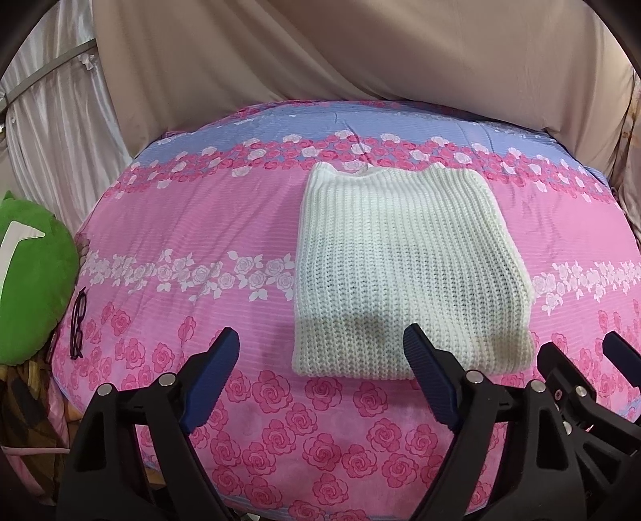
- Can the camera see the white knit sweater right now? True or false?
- True.
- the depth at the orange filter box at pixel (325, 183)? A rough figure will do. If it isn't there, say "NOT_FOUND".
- NOT_FOUND
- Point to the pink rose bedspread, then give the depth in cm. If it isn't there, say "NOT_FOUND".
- (192, 224), 33 centimetres
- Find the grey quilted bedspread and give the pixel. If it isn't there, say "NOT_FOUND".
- NOT_FOUND
